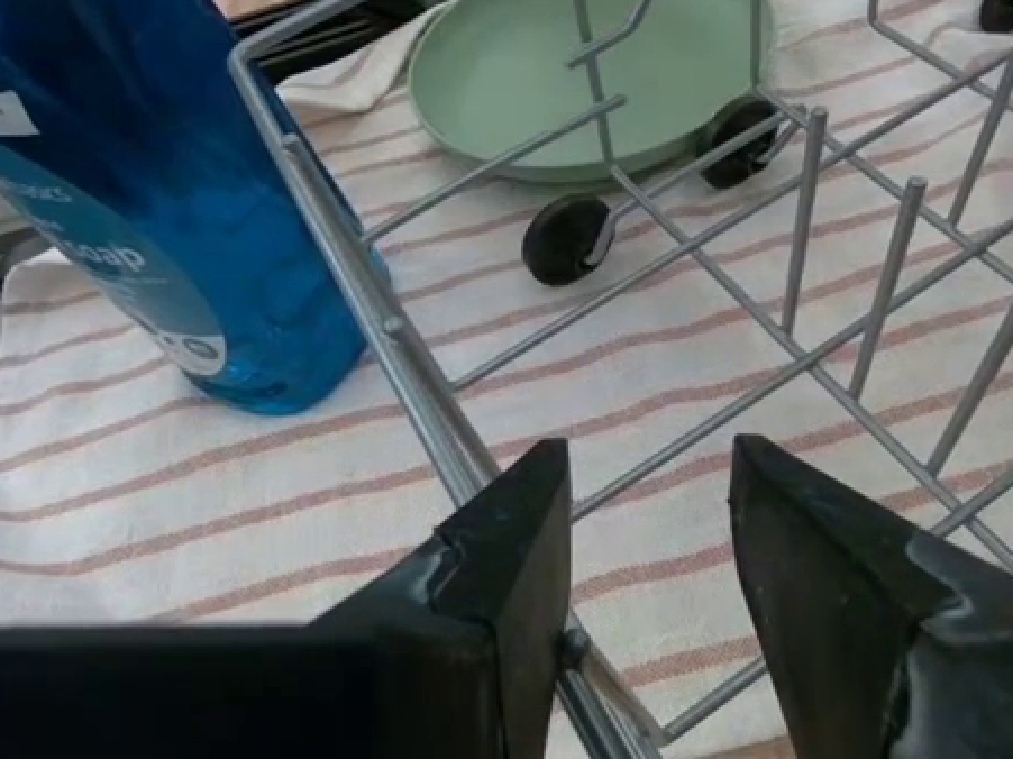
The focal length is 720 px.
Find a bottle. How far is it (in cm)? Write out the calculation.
Pixel: (138, 178)
Edge pixels: (39, 233), (234, 34)
Size in the image = √((234 − 39)² + (233 − 34)²) = 279 px
True size ≈ 9.4 cm
Depth = focal length × true size ÷ size in the image = 720 × 9.4 ÷ 279 = 24.3 cm
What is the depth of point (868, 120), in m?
0.36
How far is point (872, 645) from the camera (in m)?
0.06
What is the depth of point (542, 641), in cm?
7.9
